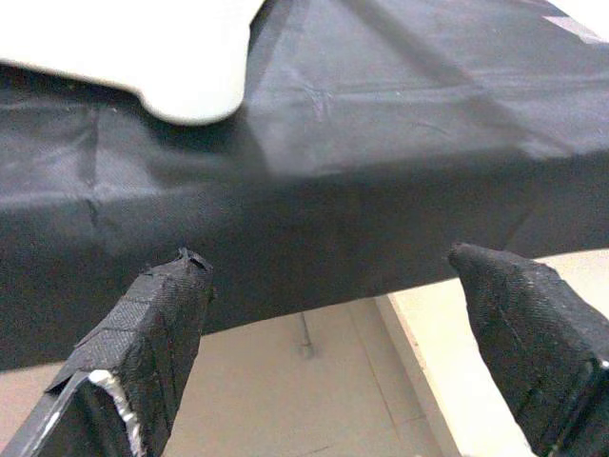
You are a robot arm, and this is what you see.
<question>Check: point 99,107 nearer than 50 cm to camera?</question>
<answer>yes</answer>
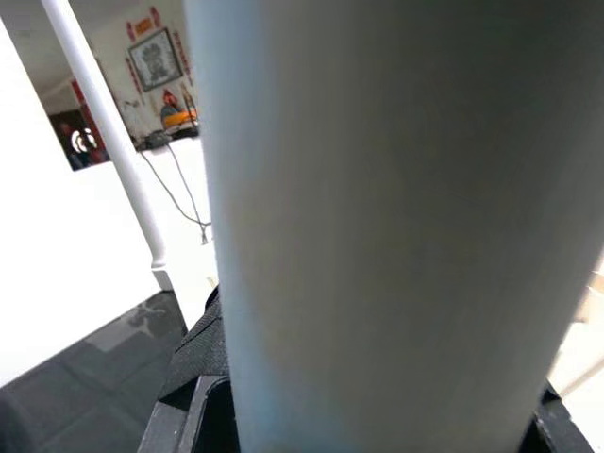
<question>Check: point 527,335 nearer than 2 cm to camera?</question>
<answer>no</answer>
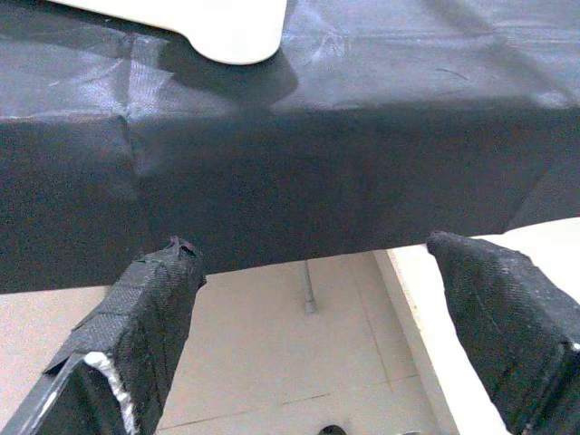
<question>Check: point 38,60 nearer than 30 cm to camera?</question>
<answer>yes</answer>
